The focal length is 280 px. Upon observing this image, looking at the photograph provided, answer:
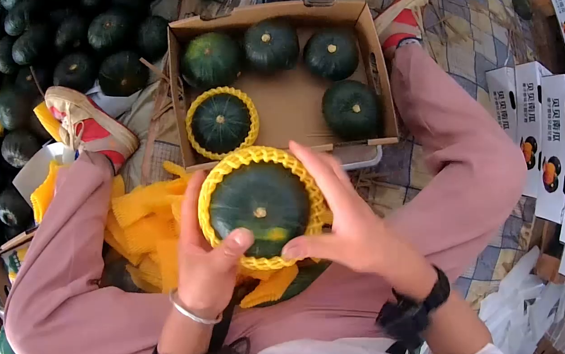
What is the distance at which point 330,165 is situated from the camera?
275mm

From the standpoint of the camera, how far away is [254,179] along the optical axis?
0.27m

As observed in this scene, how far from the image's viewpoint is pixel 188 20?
39.2 cm

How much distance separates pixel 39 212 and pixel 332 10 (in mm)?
661

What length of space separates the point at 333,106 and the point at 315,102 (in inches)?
2.29

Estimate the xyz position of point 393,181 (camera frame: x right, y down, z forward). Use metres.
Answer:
(0.254, 0.006, 0.599)

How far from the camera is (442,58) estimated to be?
23.07 inches

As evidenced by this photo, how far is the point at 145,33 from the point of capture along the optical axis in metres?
0.48

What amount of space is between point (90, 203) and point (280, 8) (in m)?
0.46

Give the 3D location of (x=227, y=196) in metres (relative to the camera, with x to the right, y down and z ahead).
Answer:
(-0.053, 0.018, 0.264)

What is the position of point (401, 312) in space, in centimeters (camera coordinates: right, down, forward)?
(12.2, 13.2, 23.6)

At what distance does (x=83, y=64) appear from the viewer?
44.3 cm

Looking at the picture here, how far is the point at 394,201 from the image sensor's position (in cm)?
60.0

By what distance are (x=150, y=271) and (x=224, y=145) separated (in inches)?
12.17

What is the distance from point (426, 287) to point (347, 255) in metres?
0.10

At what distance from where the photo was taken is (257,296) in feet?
1.19

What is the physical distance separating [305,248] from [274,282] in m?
0.18

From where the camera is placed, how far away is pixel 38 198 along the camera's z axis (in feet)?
1.25
